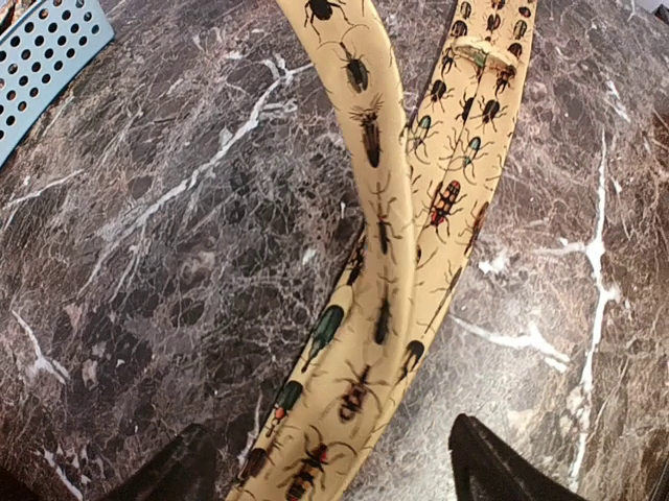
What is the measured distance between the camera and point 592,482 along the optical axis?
4.99 inches

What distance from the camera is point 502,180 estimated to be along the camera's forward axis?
183 millimetres

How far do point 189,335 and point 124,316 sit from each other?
4.1 centimetres

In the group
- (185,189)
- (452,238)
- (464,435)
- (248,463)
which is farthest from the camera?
(185,189)

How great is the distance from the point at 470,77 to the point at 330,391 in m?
0.20

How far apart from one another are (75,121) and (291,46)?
17.3 centimetres

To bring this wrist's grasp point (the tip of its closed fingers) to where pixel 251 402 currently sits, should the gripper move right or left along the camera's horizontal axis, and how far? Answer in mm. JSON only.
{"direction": "left", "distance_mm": 37}

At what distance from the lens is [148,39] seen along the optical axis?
240 millimetres

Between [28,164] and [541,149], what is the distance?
367 millimetres

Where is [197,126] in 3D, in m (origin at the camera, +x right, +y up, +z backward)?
(-0.080, 0.077, -0.204)

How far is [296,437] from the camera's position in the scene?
0.473 ft

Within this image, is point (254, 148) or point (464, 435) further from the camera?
point (254, 148)

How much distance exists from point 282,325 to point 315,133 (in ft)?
0.35

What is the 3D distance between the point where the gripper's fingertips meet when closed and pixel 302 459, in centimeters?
6.2

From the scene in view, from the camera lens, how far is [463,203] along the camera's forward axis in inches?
6.84

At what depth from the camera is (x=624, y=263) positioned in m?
0.16

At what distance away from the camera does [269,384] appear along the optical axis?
6.14 inches

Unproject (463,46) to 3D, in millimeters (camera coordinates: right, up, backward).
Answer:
(94, 139, -204)

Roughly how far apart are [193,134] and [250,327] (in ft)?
0.40

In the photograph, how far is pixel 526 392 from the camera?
14.7 cm

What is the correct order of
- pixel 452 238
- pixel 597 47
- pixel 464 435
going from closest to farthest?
pixel 464 435 → pixel 452 238 → pixel 597 47

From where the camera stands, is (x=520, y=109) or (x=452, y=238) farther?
(x=520, y=109)

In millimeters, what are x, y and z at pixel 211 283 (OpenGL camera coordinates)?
(-57, -16, -172)

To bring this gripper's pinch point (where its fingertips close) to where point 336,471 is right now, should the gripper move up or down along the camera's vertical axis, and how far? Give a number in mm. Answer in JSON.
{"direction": "down", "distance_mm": 41}

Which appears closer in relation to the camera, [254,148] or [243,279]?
[243,279]

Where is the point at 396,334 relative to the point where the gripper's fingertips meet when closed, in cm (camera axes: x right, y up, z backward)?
(2.6, 2.1, -4.6)

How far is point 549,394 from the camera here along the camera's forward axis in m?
0.15
